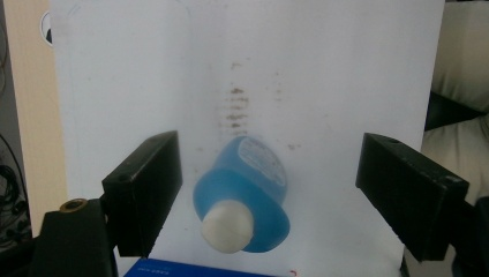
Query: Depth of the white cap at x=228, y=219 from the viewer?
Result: The camera is 15.3 cm from the white cap at x=228, y=219.
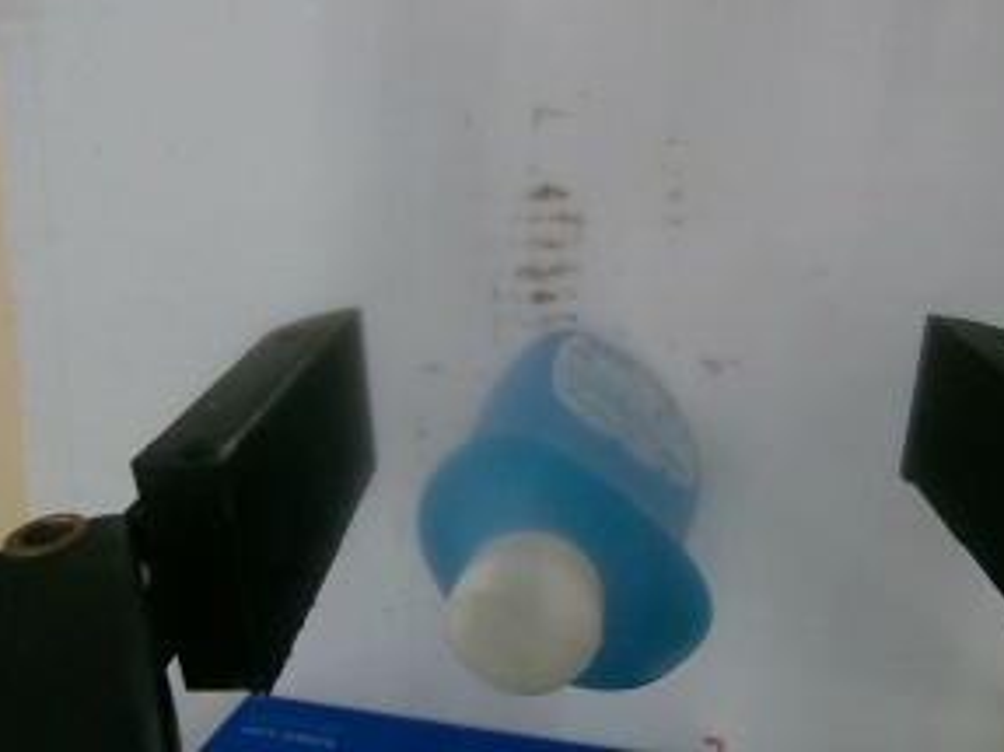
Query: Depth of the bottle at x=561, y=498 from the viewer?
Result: The camera is 17.8 cm from the bottle at x=561, y=498.
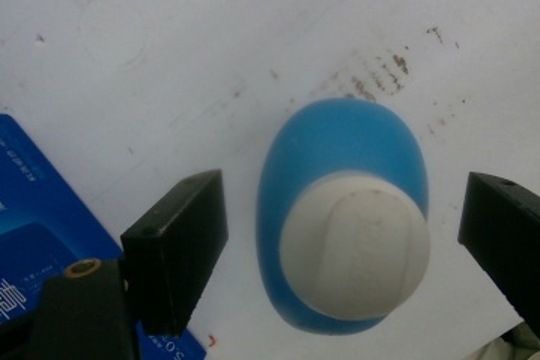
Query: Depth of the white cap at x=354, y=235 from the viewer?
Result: The camera is 6.1 cm from the white cap at x=354, y=235.
